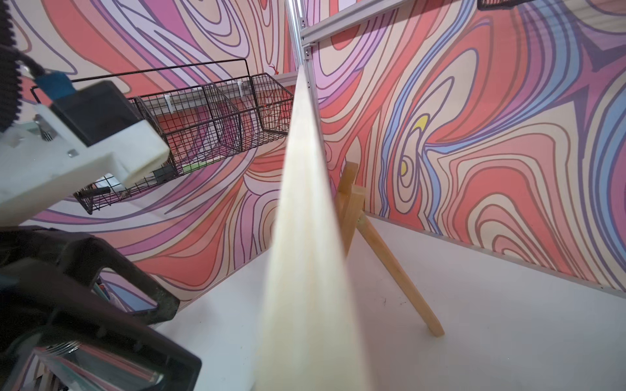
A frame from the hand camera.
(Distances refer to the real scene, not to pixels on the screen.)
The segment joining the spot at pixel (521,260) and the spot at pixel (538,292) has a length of 9.3 cm.
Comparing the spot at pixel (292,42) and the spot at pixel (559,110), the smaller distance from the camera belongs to the spot at pixel (559,110).
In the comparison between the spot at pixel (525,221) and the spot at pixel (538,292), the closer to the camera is the spot at pixel (538,292).
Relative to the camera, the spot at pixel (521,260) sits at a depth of 42.2 cm.
